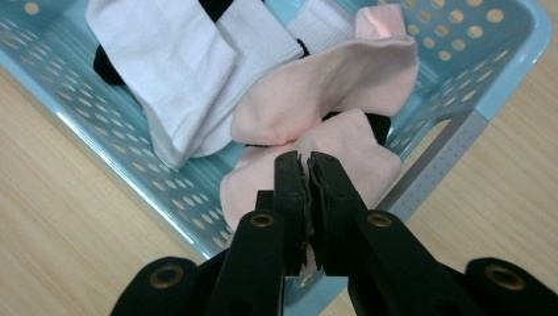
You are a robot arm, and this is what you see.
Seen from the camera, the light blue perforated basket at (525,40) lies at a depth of 14.6 cm.
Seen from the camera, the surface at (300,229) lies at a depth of 8.1 cm.
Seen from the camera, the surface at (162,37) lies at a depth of 21.5 cm.
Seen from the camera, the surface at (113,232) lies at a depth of 22.0 cm.
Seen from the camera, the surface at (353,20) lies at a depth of 22.4 cm.
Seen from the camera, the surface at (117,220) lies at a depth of 22.1 cm.
